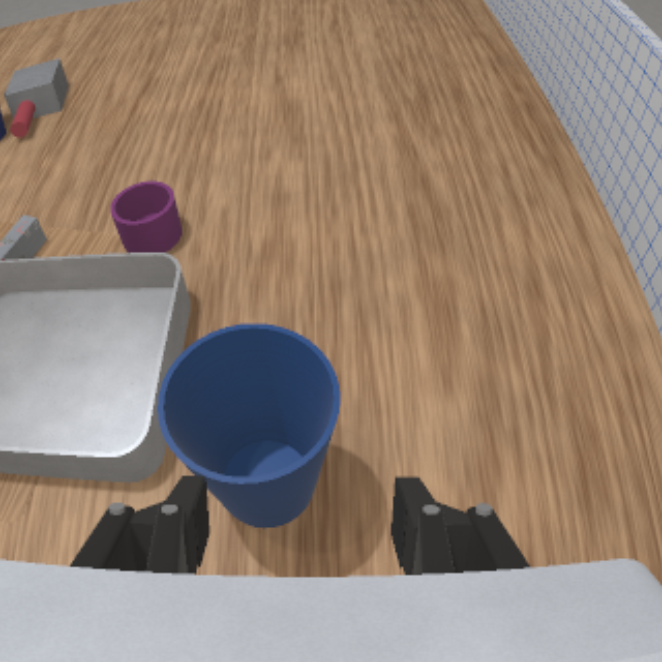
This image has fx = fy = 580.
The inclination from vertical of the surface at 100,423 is 90 degrees.
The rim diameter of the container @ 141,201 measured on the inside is 0.05 metres.
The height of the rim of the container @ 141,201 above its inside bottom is 0.03 metres.
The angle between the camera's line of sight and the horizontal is 54 degrees.
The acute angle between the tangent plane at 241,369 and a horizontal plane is 83 degrees.
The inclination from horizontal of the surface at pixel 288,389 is 83 degrees.
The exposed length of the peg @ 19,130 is 0.05 metres.
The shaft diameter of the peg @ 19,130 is 0.02 metres.
